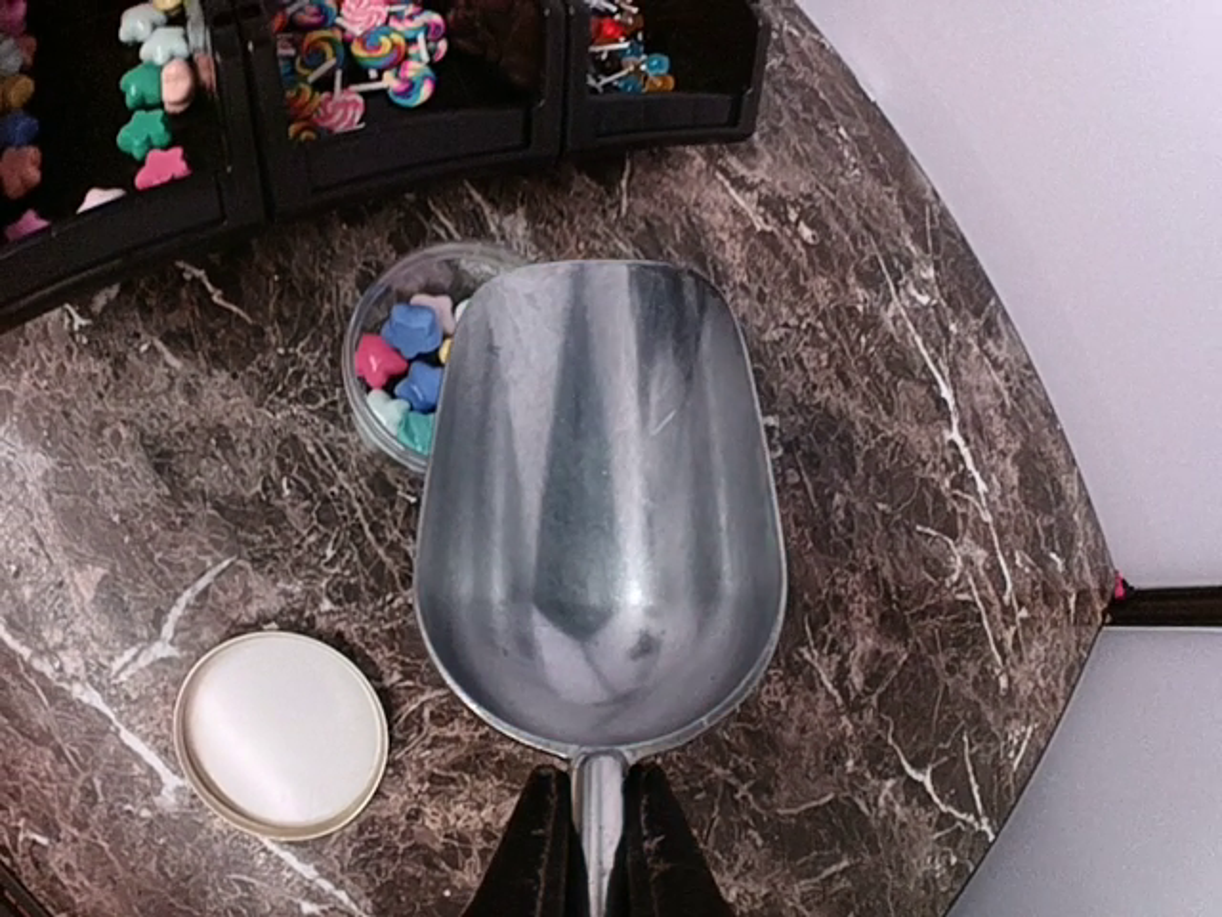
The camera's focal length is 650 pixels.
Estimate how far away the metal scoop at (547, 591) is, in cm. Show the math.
Physical size ≈ 5.9 cm
Endpoints: (416, 602), (783, 573)
Size in the image = √((783 - 416)² + (602 - 573)²) = 368 px
Depth = focal length × physical size / size in the image = 650 × 5.9 / 368 = 10.4 cm
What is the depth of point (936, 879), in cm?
35.1
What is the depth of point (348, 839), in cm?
22.6
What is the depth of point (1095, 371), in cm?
44.3
